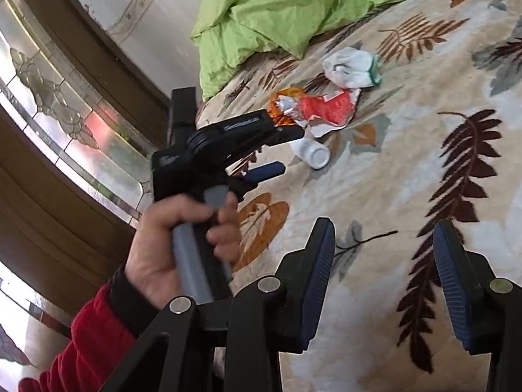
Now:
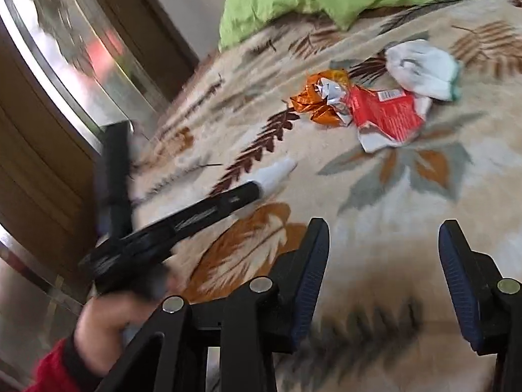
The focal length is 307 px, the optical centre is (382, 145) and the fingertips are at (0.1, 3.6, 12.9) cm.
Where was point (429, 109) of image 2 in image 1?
[359, 96]
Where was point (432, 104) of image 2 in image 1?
[361, 92]
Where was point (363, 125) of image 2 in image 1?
[310, 119]
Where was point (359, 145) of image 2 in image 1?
[312, 136]
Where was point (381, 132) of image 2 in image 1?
[327, 122]
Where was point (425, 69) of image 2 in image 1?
[351, 68]
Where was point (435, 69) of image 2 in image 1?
[359, 65]
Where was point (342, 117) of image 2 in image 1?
[299, 122]
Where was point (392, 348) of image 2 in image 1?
[343, 264]
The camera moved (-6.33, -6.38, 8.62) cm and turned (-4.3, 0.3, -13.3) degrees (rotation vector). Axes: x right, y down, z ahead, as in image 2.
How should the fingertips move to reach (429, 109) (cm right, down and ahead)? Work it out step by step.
Match in image 1: (359, 96)
Lens distortion: small
Corrected for the turn = (359, 96) rotated by (4.3, -0.3, 13.3) degrees = (372, 68)
Shift in x = 372 - 429 = -57 px
Pixels from centre = 372 - 382 = -10 px
Depth = (focal length · move right - pixels from centre · move ahead) / shift = (307 · (-6.33) - (-10) · 8.62) / (-57) = (-1943.31 - (-86.2)) / (-57) = -1857.11 / (-57) = 32.6 cm
Right of the camera = (x - centre x) · depth / focal length = (429 - 382) · 32.6 / 307 = 5.0 cm
Down from the camera = (y - centre y) · depth / focal length = (109 - 145) · 32.6 / 307 = -3.8 cm
Offset = (right, down, depth) - fingertips = (5.0, -3.8, 32.6) - (0.1, 3.6, 12.9) = (4.9, -7.4, 19.7) cm
Between the fingers? no
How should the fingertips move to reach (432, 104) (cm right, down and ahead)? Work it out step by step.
Match in image 1: (361, 92)
Lens distortion: small
Corrected for the turn = (361, 92) rotated by (4.3, -0.3, 13.3) degrees = (375, 64)
Shift in x = 375 - 432 = -57 px
Pixels from centre = 375 - 382 = -7 px
Depth = (focal length · move right - pixels from centre · move ahead) / shift = (307 · (-6.33) - (-7) · 8.62) / (-57) = (-1943.31 - (-60.34)) / (-57) = -1882.97 / (-57) = 33.0 cm
Right of the camera ≈ 5.5 cm
Down from the camera ≈ -4.5 cm
Offset = (right, down, depth) - fingertips = (5.5, -4.5, 33.0) - (0.1, 3.6, 12.9) = (5.4, -8.1, 20.1) cm
Between the fingers? no
